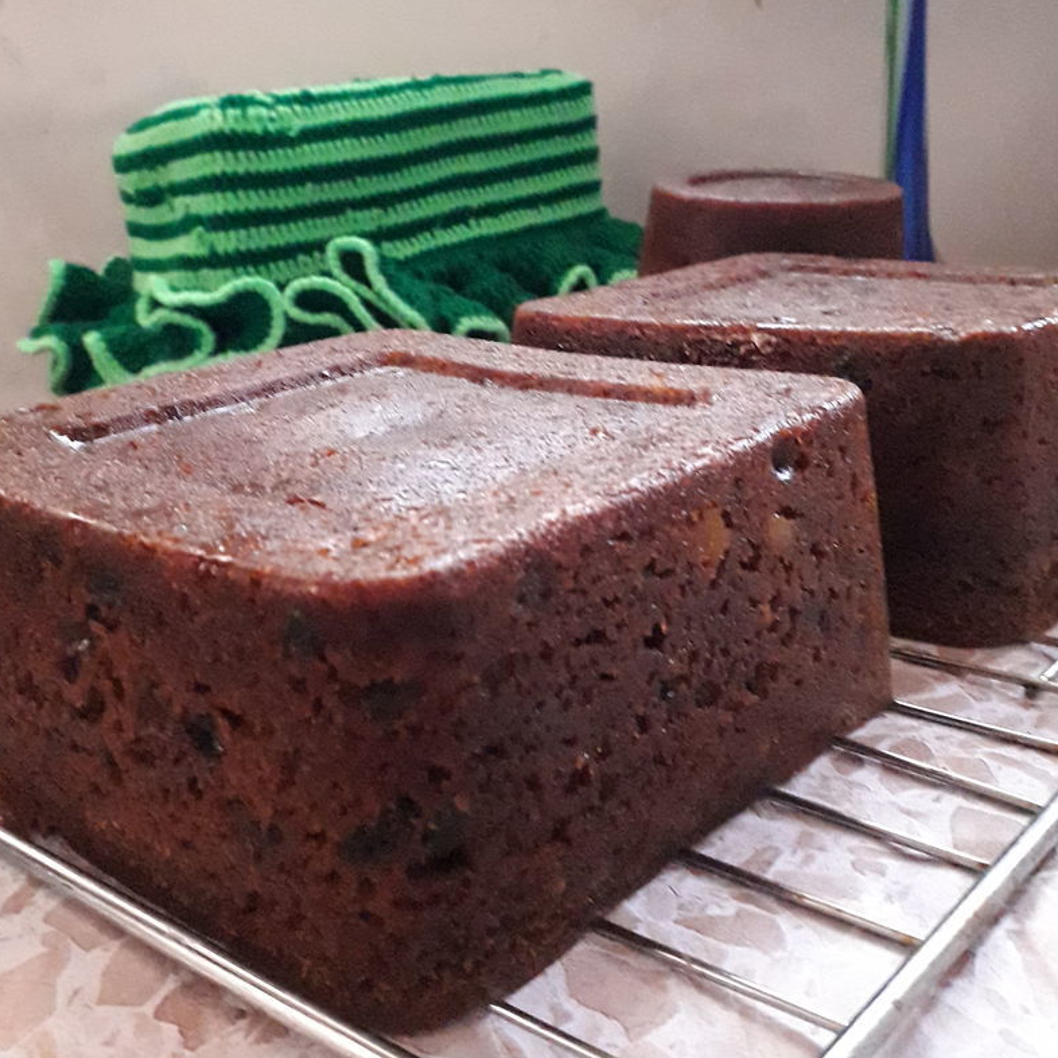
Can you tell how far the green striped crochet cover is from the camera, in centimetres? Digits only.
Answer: 95.4
